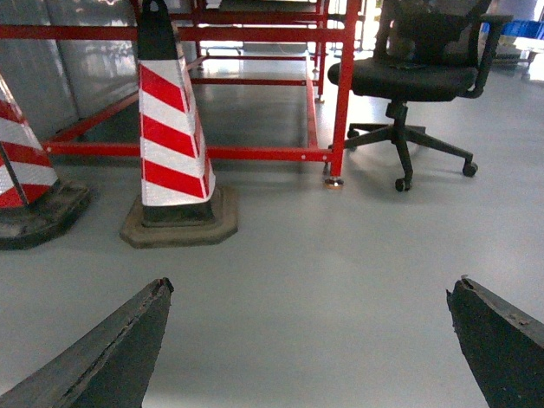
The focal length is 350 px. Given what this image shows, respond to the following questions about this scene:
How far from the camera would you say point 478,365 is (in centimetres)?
8.6

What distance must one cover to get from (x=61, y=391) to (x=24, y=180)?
4.052 ft

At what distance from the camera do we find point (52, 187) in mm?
1181

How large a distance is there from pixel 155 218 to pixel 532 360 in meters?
1.103

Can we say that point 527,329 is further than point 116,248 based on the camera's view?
No

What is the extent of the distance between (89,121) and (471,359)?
190.7cm

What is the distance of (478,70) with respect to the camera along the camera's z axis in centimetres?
126.0

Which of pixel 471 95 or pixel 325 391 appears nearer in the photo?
pixel 325 391

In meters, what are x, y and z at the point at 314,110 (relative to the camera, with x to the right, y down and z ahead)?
(0.222, -0.492, 1.834)

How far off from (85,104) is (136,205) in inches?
40.04

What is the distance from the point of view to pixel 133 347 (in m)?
0.082

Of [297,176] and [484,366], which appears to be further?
[297,176]

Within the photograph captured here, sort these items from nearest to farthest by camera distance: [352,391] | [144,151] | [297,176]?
[352,391] → [144,151] → [297,176]

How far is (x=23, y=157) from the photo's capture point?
107.0 centimetres

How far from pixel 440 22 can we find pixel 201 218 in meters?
1.240

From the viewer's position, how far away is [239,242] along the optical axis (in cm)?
107.9

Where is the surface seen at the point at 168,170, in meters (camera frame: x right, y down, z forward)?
(-0.306, -0.100, 1.036)

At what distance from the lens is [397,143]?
4.839 feet

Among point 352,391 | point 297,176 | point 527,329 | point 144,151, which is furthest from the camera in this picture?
point 297,176

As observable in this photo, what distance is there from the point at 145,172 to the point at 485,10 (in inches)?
54.86

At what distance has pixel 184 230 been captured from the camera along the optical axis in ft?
3.556

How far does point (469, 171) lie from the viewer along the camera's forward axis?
58.09 inches

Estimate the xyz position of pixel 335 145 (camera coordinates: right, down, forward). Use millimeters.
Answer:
(240, -221, 1306)
